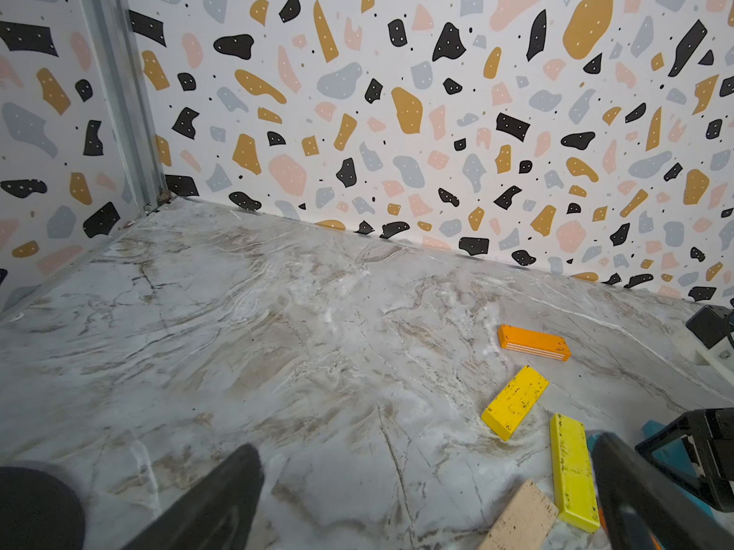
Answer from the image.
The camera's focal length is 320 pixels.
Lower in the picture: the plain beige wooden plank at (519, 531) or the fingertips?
the plain beige wooden plank at (519, 531)

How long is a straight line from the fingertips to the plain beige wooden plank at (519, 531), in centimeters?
19.4 centimeters

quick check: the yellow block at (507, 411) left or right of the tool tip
right

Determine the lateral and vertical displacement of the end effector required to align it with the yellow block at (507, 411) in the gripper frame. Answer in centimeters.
right by 8.8 centimeters, down by 15.6 centimeters

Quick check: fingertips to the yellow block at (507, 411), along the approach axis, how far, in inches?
6.1 inches

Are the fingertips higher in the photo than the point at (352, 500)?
yes

